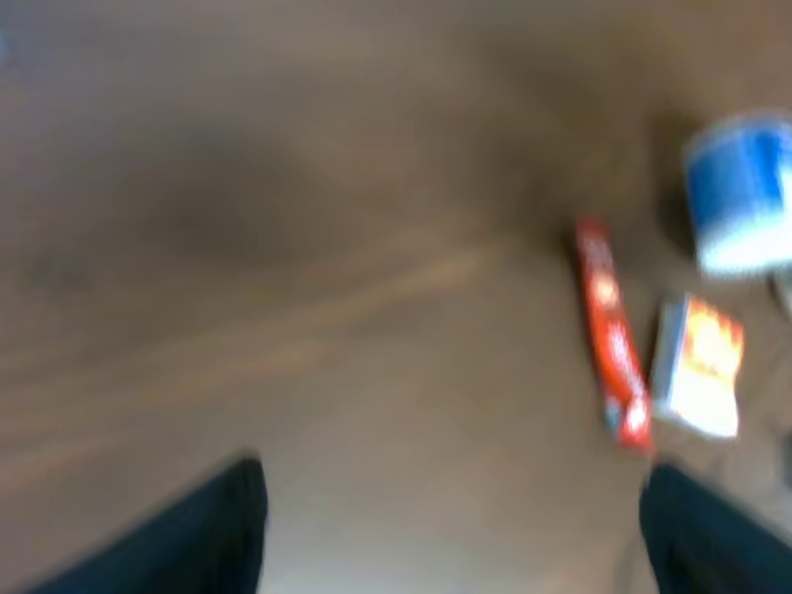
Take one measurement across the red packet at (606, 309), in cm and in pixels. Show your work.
True span: about 15.4 cm
Edge pixels: (588, 221), (636, 446)
Span in the image = sqrt((636 - 588)^2 + (446 - 221)^2) = 230 px
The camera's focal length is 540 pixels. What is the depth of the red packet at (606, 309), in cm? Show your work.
Distance from the camera = focal length * true span / span in the image = 540 * 15.4 / 230 = 36.2 cm
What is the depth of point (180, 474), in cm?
25.6
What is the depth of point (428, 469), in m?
0.298
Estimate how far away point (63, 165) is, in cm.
27.7
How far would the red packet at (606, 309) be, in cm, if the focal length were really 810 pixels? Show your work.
Distance from the camera = focal length * true span / span in the image = 810 * 15.4 / 230 = 54.2 cm
